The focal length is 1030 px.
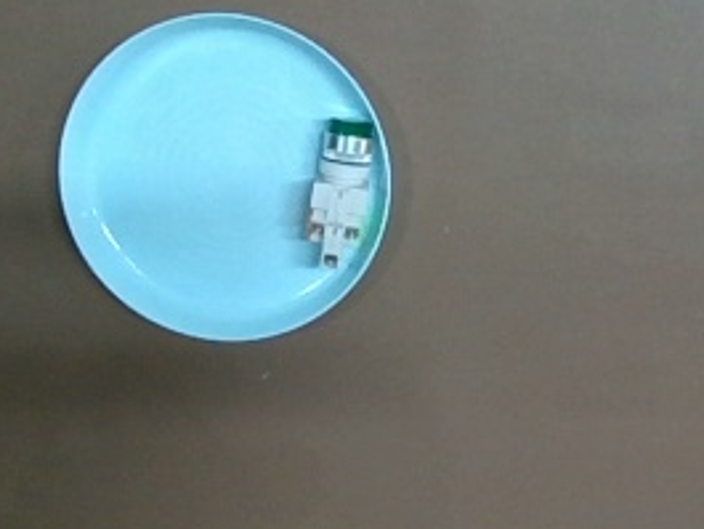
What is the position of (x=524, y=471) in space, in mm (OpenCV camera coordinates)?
(106, 126, 627)

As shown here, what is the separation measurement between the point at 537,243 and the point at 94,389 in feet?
0.918

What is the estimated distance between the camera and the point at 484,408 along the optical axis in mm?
619

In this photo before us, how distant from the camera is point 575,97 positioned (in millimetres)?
569

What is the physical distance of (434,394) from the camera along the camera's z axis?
619 millimetres

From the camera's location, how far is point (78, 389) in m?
0.637

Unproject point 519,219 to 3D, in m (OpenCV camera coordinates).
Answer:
(0.097, -0.026, 0.589)

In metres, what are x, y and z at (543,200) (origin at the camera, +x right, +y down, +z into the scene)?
(0.111, -0.037, 0.585)

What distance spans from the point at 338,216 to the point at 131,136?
13.0 cm

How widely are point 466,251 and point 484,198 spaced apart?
33 millimetres

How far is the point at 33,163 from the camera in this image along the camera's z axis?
0.605 meters

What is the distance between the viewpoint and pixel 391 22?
0.568 meters

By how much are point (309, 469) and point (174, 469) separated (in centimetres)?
8.3

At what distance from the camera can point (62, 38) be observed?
1.922 feet

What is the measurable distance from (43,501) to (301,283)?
0.217m

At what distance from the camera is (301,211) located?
59.5cm

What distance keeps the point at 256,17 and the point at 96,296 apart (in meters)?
0.189

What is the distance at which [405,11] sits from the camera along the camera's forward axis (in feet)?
1.856
